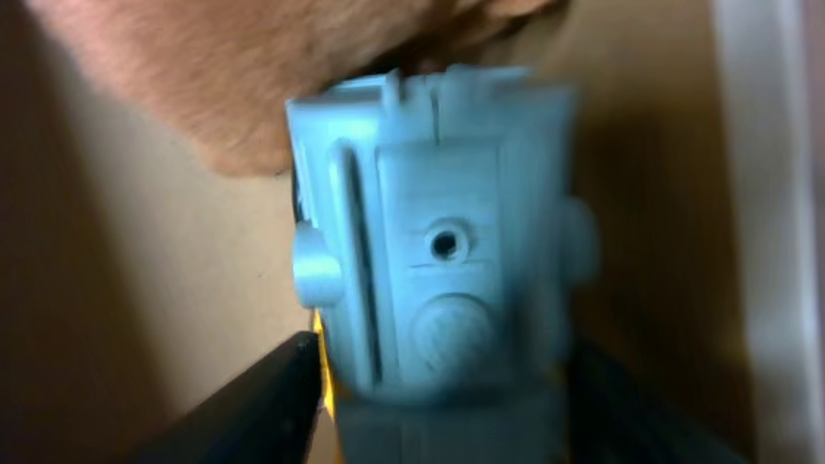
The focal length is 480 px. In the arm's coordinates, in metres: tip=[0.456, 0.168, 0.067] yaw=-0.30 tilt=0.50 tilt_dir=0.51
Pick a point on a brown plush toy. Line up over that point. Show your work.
Brown plush toy: at (212, 22)
Going straight down, the gripper lands at: (441, 372)
Gap right in the image: about -0.040 m
Gap up in the image: about 0.067 m
Image right, in the arm's axes = (cos(yaw), sin(yaw)) = (cos(-0.30), sin(-0.30)) = (0.955, -0.296)
Image up, in the arm's axes = (-sin(yaw), cos(yaw)) = (0.296, 0.955)
Move = gap right * image right + gap up * image up = -0.040 * (0.955, -0.296) + 0.067 * (0.296, 0.955) = (-0.018, 0.076) m
Goal = tip + move = (0.456, 0.168) + (-0.018, 0.076) = (0.438, 0.244) m
Length of the move = sqrt((-0.018)^2 + 0.076^2) = 0.078 m
Lined up before the move (within 0.02 m)? 0.078 >= 0.02, so no
